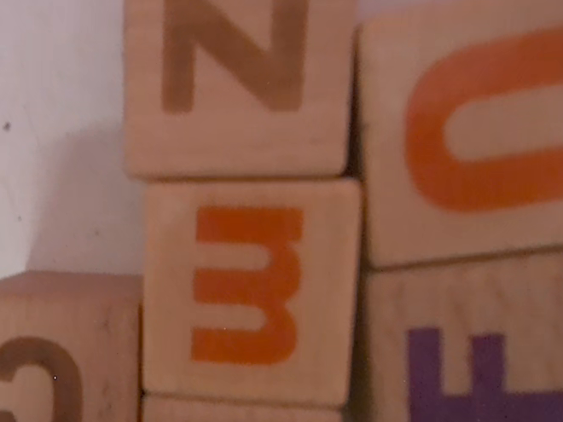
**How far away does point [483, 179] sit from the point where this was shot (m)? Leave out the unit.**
0.085

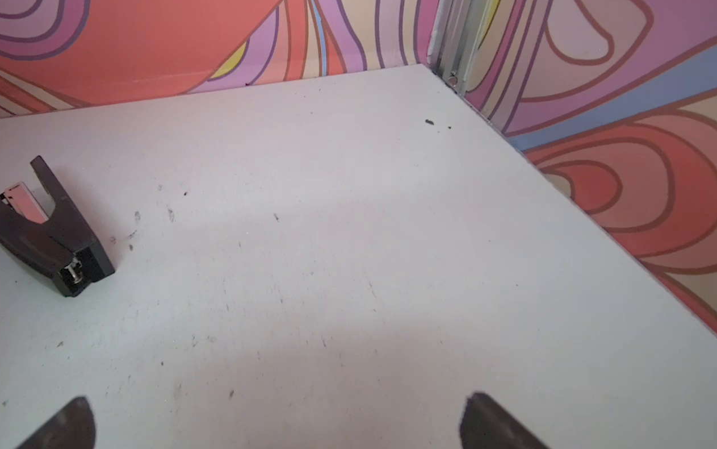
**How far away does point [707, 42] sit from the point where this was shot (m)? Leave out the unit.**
0.261

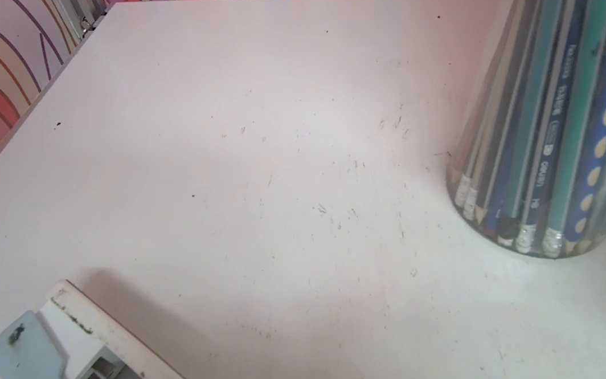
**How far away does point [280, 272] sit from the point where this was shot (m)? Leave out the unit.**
0.194

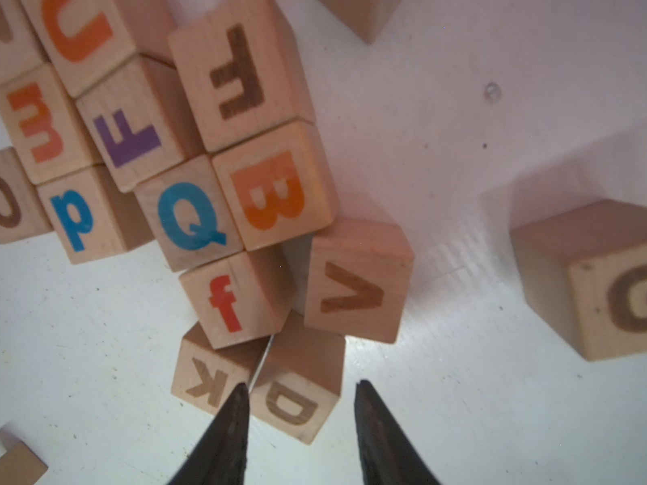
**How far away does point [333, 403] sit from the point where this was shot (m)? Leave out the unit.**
0.093

